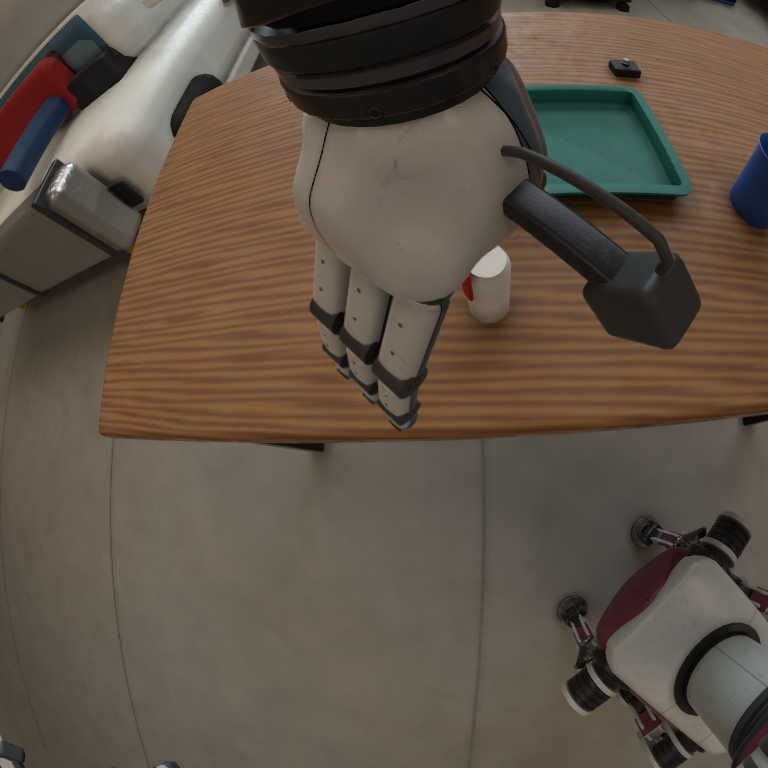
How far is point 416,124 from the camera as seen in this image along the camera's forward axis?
7.6 centimetres

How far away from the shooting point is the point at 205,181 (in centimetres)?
60.2

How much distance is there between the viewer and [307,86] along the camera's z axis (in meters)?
0.067

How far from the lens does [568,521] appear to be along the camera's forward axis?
101.9 centimetres

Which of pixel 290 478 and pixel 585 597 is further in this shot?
pixel 290 478

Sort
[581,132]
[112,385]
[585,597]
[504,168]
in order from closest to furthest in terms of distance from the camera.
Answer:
1. [504,168]
2. [581,132]
3. [112,385]
4. [585,597]

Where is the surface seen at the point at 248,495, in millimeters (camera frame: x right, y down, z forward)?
(-492, 404, 1321)

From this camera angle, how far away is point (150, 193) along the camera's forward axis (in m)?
1.374

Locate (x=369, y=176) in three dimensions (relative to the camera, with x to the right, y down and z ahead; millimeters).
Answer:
(-4, -52, 88)

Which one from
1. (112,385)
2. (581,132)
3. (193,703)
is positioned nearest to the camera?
(581,132)

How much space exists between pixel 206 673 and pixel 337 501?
102.3 centimetres

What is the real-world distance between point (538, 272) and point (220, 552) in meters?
1.427

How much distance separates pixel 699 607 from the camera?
0.432 meters

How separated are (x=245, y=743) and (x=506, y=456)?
1625 mm

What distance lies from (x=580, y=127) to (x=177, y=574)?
1.863 m

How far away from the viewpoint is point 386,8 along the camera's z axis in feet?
0.267

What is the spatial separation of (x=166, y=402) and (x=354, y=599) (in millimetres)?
950

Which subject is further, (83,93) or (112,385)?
(83,93)

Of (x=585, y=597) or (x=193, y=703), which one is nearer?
(x=585, y=597)

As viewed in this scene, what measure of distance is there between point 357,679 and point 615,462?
3.609 ft

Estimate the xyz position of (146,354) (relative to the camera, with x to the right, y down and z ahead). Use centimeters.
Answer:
(-37.6, -4.7, 53.9)

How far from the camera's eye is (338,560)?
3.876 ft

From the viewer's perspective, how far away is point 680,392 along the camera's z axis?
0.326 m
